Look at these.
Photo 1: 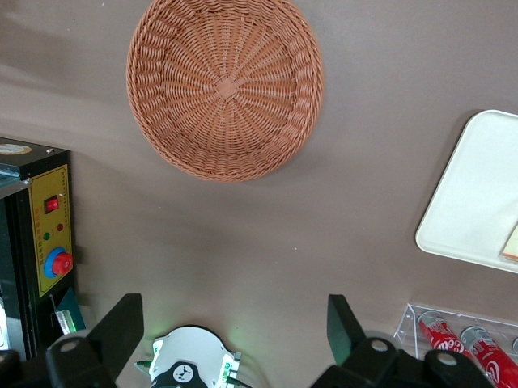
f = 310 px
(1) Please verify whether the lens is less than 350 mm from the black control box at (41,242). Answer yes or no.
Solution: no
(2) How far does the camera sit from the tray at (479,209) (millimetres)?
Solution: Around 560 mm.
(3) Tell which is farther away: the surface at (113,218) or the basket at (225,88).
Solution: The surface at (113,218) is farther.
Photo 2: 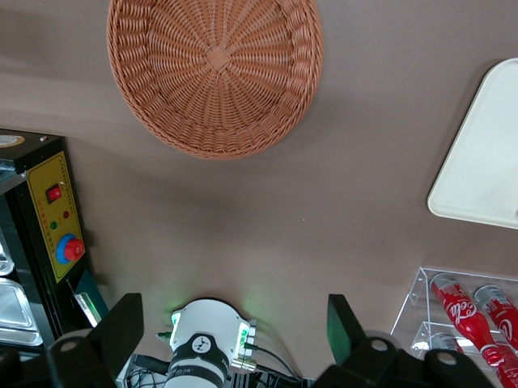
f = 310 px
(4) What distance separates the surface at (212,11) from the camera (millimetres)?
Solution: 438 mm.
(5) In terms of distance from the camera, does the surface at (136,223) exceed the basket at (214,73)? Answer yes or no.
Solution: yes
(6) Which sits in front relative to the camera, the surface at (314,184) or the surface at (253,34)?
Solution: Looks like the surface at (253,34).
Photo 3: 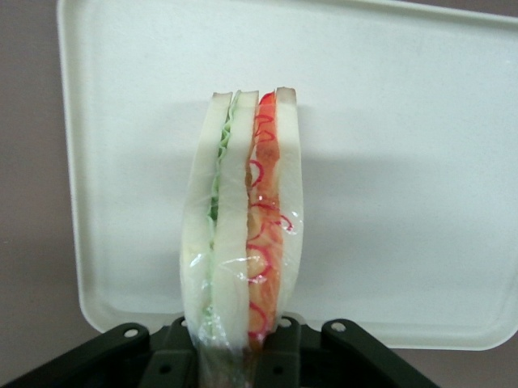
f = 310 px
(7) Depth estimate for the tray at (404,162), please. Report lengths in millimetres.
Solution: Approximately 238 mm.
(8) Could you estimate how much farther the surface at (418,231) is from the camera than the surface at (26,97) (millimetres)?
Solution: Around 47 mm, I think.
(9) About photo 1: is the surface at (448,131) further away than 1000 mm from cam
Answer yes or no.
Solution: no
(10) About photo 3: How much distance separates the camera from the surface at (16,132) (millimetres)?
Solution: The surface at (16,132) sits about 215 mm away.
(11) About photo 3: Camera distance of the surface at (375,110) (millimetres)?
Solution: About 225 mm from the camera.
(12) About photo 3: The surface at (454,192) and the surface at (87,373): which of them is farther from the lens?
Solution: The farther one is the surface at (454,192).
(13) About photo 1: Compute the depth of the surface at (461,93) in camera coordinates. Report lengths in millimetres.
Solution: Close to 494 mm.
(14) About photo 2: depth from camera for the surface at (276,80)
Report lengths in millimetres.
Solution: I'd say 475 mm.
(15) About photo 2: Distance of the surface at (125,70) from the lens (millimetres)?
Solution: Around 449 mm.
